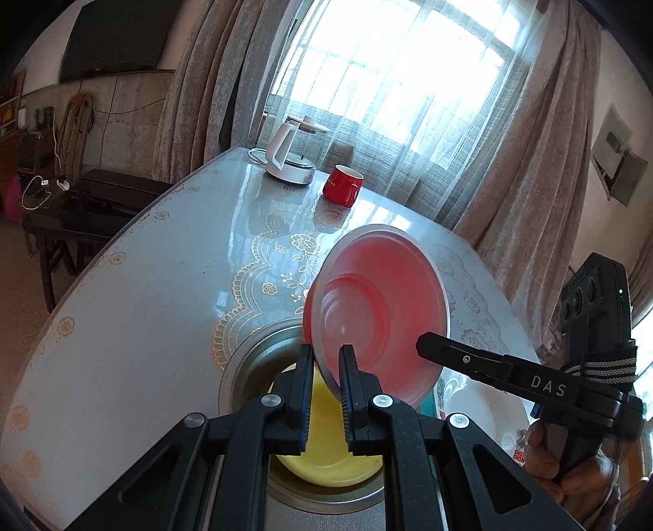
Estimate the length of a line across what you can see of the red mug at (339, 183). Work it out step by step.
True size ≈ 8.4 cm
Edge pixels: (328, 178), (358, 193)
Size in pixels = √((358 − 328)² + (193 − 178)²) = 34 px
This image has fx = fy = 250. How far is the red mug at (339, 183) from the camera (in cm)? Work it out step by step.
Depth = focal length × true size ÷ size in pixels = 250 × 8.4 ÷ 34 = 61.8 cm
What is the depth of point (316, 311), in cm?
12.1
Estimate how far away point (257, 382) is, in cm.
18.9
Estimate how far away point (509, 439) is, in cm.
25.6
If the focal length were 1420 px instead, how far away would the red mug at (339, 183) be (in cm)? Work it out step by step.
Depth = focal length × true size ÷ size in pixels = 1420 × 8.4 ÷ 34 = 350.8 cm
